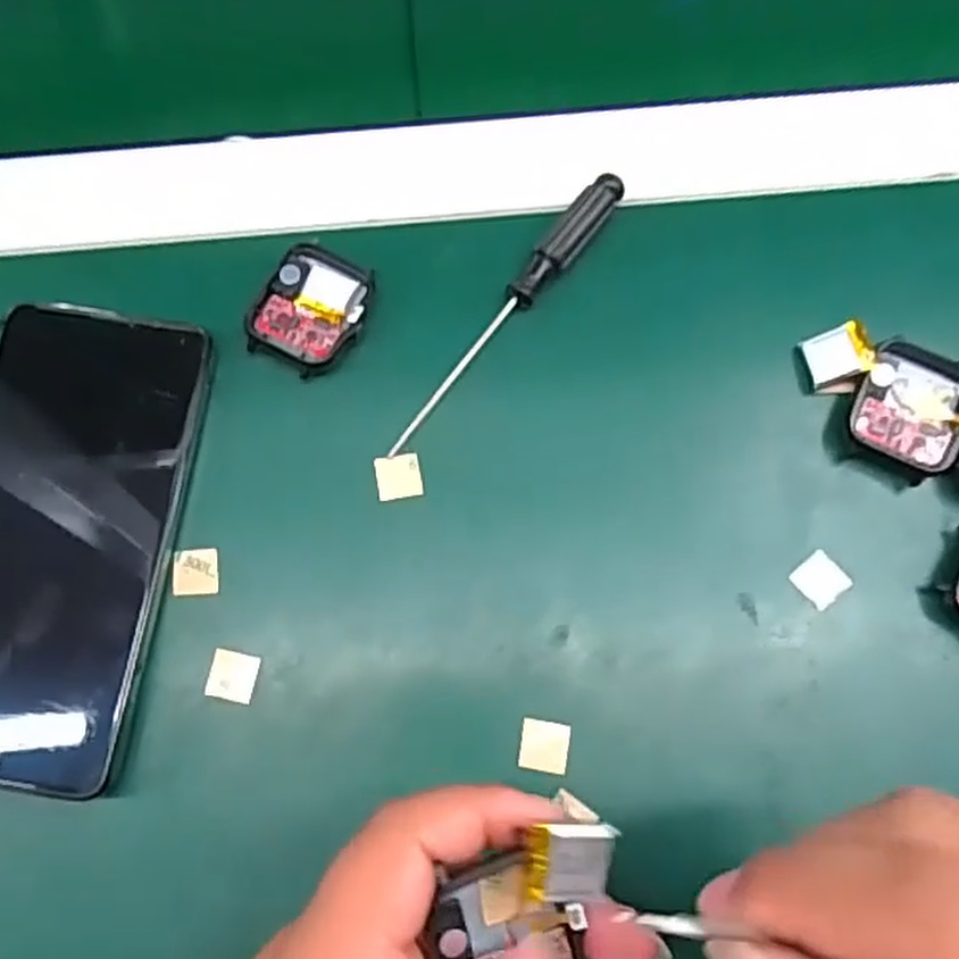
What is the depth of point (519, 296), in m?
0.312
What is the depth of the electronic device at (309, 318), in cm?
32.1
